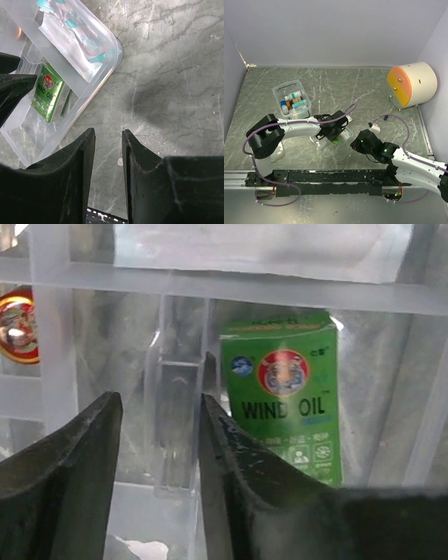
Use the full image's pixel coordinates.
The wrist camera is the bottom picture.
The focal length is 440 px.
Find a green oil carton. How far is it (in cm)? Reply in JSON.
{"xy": [281, 398], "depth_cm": 13.3}
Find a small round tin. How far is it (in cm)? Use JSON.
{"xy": [12, 326], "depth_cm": 15.1}
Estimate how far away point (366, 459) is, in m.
0.16
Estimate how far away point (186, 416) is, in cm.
15.8
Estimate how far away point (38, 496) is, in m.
0.07
